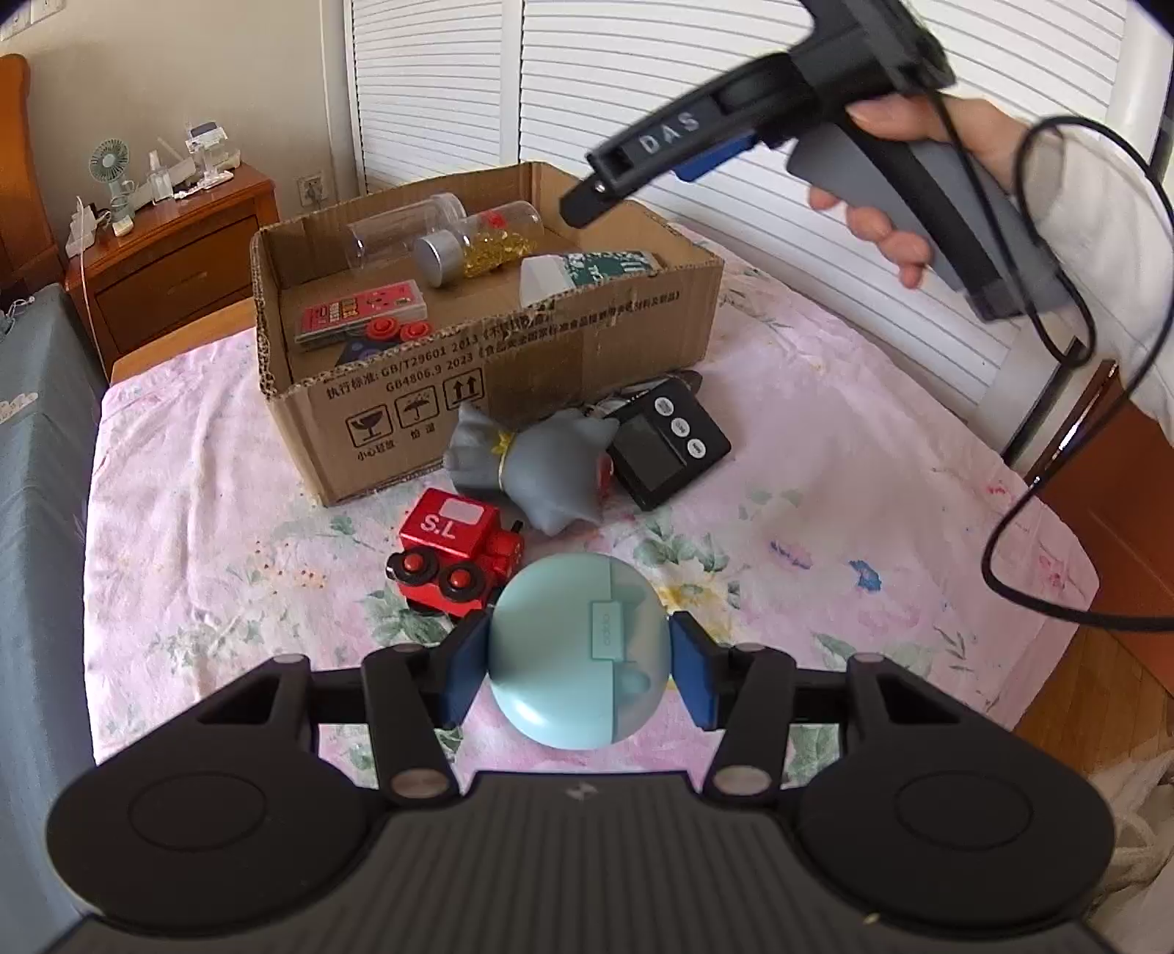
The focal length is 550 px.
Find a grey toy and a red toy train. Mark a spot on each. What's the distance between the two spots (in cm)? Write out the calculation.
Grey toy: at (552, 468), depth ≈ 23.3 cm
Red toy train: at (458, 555), depth ≈ 21.4 cm
Gap in the image plane ≈ 5.1 cm
Depth gap = 23.3 − 21.4 = 1.9 cm
Distance = √(gap in the image plane² + depth gap²) = √(5.1² + 1.9²) = 5.4 cm
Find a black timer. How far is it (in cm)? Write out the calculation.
Pixel: (666, 442)
Edge pixels: (630, 402), (690, 483)
Apparent size = √((690 − 630)² + (483 − 402)²) = 101 px
True size ≈ 5.1 cm
Depth = focal length × true size / apparent size = 550 × 5.1 / 101 = 27.8 cm
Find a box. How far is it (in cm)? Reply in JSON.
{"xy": [373, 422], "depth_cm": 23.5}
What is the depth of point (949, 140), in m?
0.130
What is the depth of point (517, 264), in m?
0.397
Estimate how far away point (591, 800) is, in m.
0.057
